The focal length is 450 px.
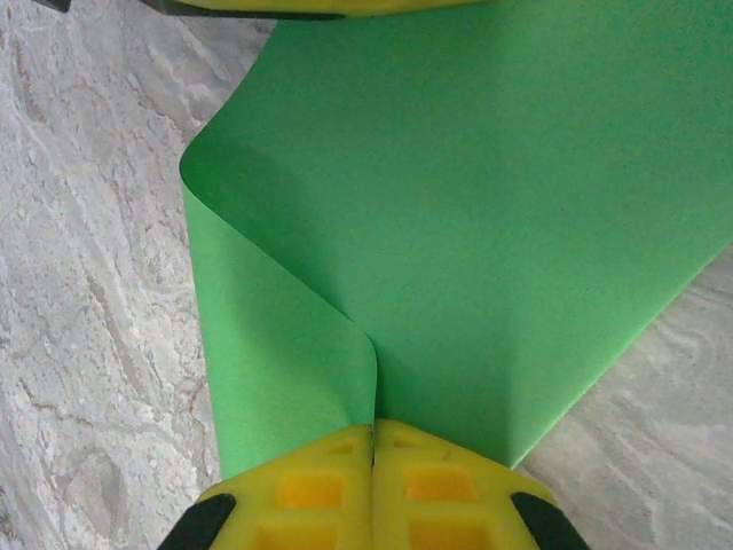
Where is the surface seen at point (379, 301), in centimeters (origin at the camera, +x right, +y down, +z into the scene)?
(0.2, 0.5, 9.1)

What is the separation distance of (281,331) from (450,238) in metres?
0.045

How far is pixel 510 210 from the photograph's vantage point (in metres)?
0.078

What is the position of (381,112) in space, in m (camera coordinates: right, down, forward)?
(0.003, -0.033, 0.089)

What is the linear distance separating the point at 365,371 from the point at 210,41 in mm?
93

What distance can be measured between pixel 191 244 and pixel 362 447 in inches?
2.84

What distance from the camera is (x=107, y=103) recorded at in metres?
0.136

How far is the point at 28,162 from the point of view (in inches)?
6.27

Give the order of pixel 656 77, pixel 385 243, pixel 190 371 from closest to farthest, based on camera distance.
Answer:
pixel 656 77, pixel 385 243, pixel 190 371

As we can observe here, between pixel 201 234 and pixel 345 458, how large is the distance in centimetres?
6.9

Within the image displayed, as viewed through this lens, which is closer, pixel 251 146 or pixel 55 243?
pixel 251 146

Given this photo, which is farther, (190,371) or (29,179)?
(29,179)

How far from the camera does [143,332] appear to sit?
0.133 metres

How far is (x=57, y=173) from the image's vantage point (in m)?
0.151

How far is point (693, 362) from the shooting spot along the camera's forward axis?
0.228 feet

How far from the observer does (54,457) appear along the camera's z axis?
0.159m

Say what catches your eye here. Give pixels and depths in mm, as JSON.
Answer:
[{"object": "sheet", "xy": [493, 195], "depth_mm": 80}]

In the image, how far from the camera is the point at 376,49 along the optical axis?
89 millimetres
